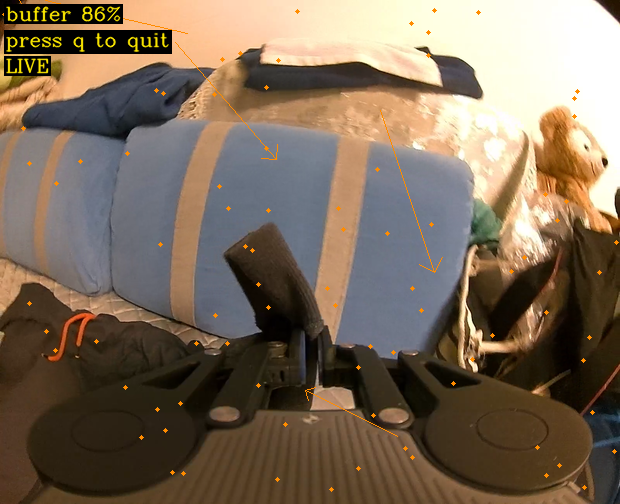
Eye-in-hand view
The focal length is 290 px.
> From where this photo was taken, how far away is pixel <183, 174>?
16.0 inches
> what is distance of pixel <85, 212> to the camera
16.6 inches
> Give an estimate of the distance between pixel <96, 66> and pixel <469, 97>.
45.3 inches
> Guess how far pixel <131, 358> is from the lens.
12.4 inches
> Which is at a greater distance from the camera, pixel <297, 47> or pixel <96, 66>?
pixel <96, 66>
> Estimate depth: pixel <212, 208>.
15.7 inches
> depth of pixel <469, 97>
13.8 inches
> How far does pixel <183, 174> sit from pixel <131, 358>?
11.1 inches
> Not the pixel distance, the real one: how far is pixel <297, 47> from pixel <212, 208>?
11.4 inches
